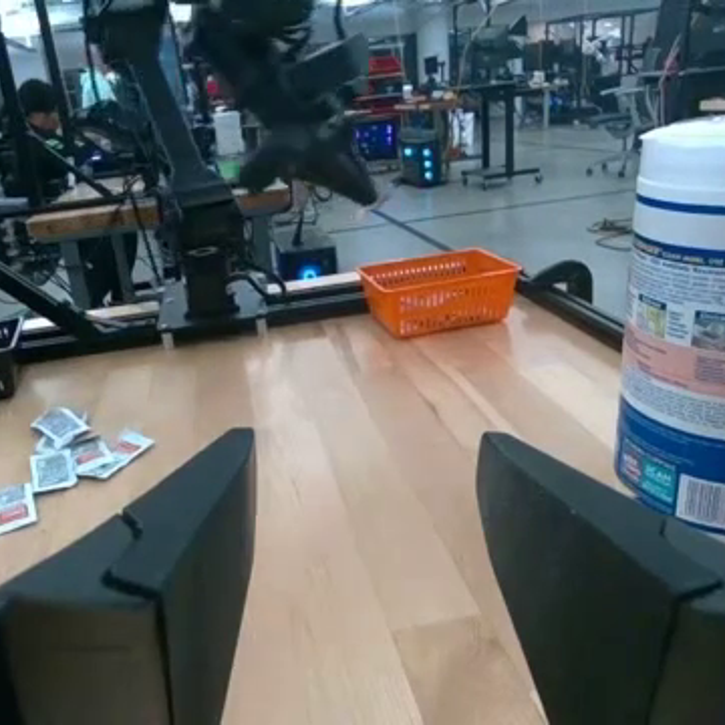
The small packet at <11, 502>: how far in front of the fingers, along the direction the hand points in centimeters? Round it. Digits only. 30
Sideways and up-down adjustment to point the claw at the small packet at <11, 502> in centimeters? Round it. 22 to the left, then 20 down
